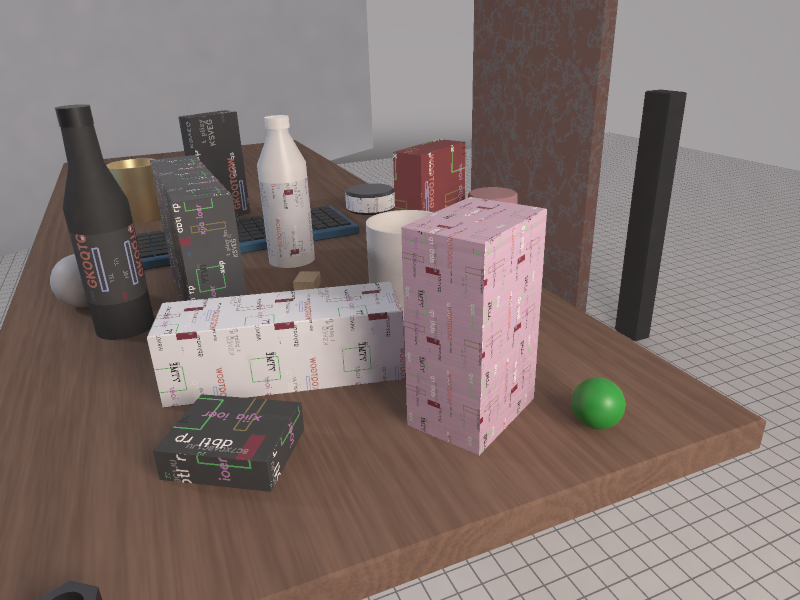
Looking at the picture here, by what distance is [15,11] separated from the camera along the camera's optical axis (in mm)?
3152

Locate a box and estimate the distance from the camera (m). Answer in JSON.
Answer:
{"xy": [471, 318], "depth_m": 0.411}

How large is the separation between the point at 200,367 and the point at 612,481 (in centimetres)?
33.5

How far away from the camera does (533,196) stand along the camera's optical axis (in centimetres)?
212.4

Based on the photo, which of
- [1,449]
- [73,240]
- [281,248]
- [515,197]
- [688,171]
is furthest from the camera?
[688,171]

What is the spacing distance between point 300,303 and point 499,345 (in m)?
0.19

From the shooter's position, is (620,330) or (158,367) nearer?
(158,367)

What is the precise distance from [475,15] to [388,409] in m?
2.09

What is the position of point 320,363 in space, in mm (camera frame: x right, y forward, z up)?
(-69, 530, -55)

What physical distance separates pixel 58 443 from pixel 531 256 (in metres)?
0.39

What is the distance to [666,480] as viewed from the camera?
1.502 ft

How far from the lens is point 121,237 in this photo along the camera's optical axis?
609mm

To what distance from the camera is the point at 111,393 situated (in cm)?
54.6

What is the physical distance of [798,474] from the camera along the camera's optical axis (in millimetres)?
1585

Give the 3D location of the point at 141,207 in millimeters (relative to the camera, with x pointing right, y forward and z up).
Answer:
(-429, 1016, 153)

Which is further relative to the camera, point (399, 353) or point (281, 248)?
point (281, 248)

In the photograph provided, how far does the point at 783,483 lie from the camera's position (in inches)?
61.29

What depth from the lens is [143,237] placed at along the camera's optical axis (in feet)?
2.95
